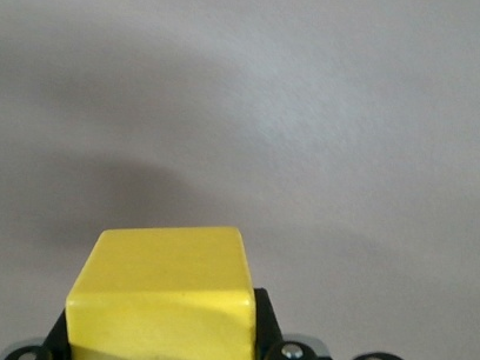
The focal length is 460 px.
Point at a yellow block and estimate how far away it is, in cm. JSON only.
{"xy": [159, 311], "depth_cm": 11.9}
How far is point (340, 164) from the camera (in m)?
0.257
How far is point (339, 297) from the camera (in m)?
0.267
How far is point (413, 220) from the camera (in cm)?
26.2
